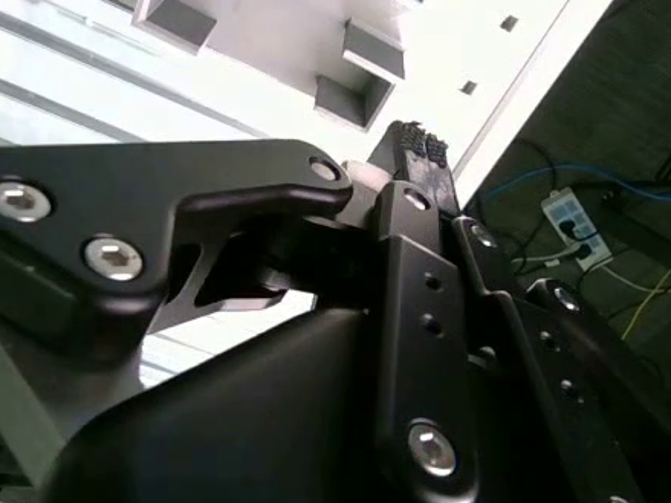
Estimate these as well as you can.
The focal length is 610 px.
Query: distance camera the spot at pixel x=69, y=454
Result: 6.1 centimetres
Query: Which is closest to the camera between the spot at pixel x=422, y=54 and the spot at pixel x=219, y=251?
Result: the spot at pixel x=219, y=251
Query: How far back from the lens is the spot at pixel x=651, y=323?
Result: 150.0 centimetres
